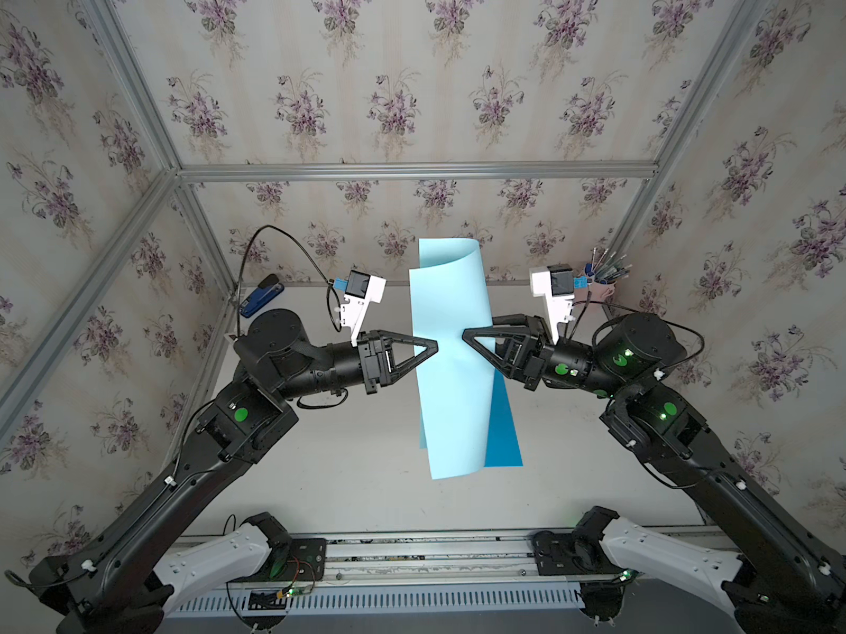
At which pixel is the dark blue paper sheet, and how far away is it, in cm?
(503, 447), 89.4 cm
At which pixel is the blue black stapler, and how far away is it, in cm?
(270, 288), 116.9 cm
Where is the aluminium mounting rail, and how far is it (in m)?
(506, 559), 0.761 m
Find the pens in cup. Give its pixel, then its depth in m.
(605, 269), 1.131 m
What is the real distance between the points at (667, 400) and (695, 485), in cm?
9.3
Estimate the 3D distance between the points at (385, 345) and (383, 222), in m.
0.718
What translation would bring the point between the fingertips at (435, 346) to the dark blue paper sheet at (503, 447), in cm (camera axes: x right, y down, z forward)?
18.7, 25.9, 39.1
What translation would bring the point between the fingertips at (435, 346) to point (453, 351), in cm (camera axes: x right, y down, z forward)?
2.4, 0.6, 0.2
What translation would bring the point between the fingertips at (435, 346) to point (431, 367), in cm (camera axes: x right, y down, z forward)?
-0.5, 2.7, -0.1
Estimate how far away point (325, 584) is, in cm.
72.5
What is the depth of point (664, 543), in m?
0.564
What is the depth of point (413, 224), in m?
1.117
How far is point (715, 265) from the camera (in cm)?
84.1
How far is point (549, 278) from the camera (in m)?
0.446
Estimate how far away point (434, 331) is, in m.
0.503
